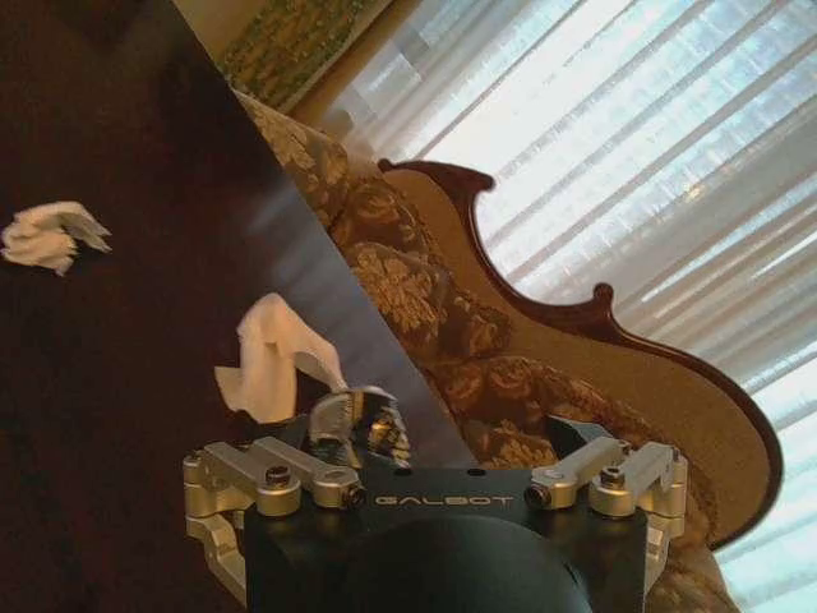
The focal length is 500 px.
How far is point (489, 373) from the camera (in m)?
1.459
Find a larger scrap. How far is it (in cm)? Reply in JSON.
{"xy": [275, 363], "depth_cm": 35.3}
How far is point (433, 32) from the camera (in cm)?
248.4
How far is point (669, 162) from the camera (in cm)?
204.5
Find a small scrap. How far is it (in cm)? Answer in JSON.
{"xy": [51, 235], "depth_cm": 27.6}
